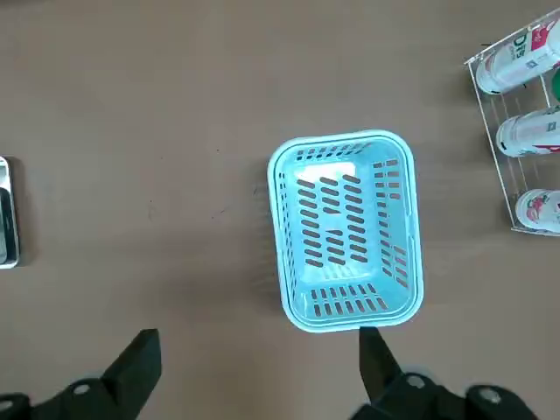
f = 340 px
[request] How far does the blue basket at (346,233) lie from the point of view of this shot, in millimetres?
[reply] 616 mm, roughly.
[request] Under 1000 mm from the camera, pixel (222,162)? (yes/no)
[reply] yes
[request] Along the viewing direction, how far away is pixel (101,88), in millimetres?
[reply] It's about 611 mm away.
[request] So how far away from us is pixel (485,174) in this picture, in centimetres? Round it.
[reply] Roughly 61 cm from the viewpoint.
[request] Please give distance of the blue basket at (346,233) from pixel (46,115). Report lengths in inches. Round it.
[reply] Roughly 23 in.
